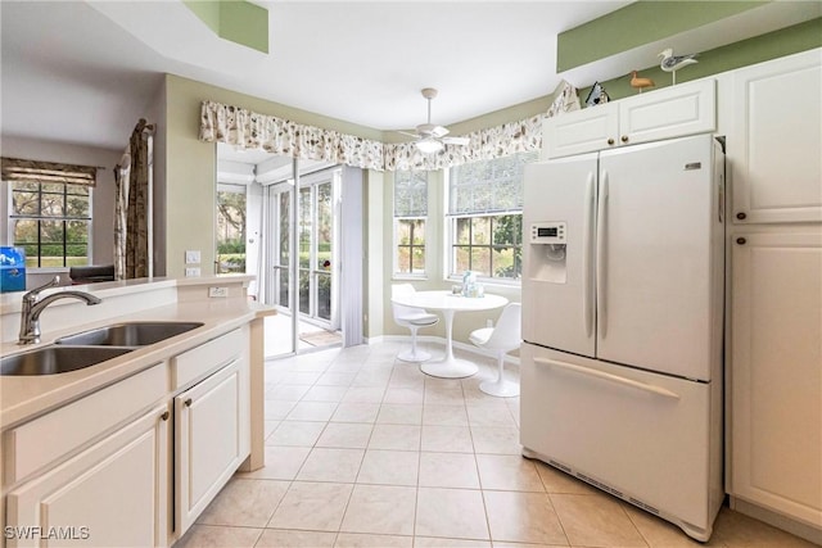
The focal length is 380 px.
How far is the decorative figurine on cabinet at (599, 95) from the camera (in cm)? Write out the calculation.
Endpoints: (585, 99), (610, 99)
True size ≈ 15.6 cm
Apparent size = 610 - 585 = 25 px
Distance from the camera = focal length * true size / apparent size = 380 * 15.6 / 25 = 237.1 cm
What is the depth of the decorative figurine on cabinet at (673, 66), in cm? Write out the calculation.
Endpoints: (697, 54), (671, 80)
True size ≈ 19.7 cm
Apparent size = sqrt((697 - 671)^2 + (80 - 54)^2) = 37 px
Distance from the camera = focal length * true size / apparent size = 380 * 19.7 / 37 = 202.3 cm
